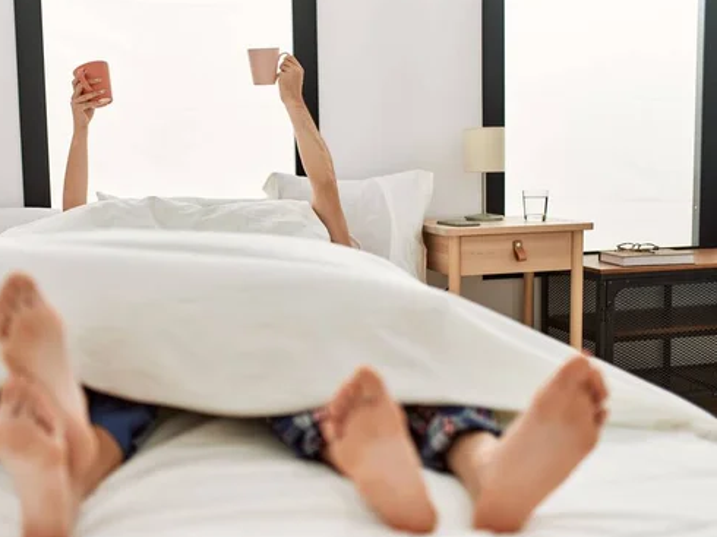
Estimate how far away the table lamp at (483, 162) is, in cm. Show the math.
Edge pixels: (484, 126), (484, 221)
True size ~ 33.3 cm
Apparent size = 221 - 126 = 95 px
Focal length ~ 790 px
Distance from the camera = focal length * true size / apparent size = 790 * 33.3 / 95 = 276.9 cm
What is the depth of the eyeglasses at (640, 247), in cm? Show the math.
Edge pixels: (616, 246), (659, 247)
True size ~ 15.9 cm
Apparent size = sqrt((659 - 616)**2 + (247 - 246)**2) = 43 px
Distance from the camera = focal length * true size / apparent size = 790 * 15.9 / 43 = 292.1 cm
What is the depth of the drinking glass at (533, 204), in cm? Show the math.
Edge pixels: (535, 190), (535, 221)
True size ~ 11.5 cm
Apparent size = 221 - 190 = 31 px
Distance from the camera = focal length * true size / apparent size = 790 * 11.5 / 31 = 293.1 cm
